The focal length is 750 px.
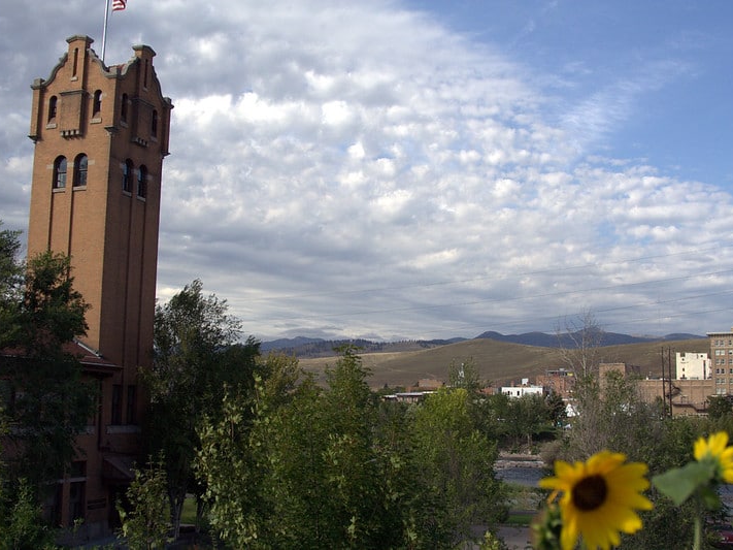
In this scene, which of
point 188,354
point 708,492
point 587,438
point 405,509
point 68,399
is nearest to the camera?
point 708,492

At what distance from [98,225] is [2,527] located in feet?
90.3

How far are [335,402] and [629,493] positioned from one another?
1251 centimetres

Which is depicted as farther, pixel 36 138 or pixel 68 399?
pixel 36 138

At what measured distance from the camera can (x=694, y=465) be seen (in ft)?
6.92

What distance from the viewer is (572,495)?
220cm

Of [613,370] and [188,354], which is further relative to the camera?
[188,354]

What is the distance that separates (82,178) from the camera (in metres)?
40.6

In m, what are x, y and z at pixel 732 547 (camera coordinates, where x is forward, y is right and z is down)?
(38.02, 18.58, 13.82)

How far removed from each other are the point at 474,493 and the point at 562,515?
998 inches

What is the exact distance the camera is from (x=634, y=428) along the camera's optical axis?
23654mm

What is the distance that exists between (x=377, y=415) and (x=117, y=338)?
2763 centimetres

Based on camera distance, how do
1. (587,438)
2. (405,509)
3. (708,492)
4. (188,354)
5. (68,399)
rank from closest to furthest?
(708,492)
(405,509)
(587,438)
(68,399)
(188,354)

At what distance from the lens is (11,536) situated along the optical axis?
14162 mm

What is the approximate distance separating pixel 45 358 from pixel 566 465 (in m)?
29.3

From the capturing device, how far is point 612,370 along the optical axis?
25.9m

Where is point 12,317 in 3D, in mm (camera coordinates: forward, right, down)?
(26244, -12366, 1480)

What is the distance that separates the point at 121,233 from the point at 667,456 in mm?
29664

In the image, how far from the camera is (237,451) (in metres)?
14.1

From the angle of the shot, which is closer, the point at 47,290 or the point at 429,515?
the point at 429,515

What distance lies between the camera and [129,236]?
135ft

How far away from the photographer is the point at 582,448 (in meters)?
23.9

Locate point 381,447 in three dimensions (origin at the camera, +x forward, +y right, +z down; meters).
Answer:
(14.04, 0.29, 3.22)
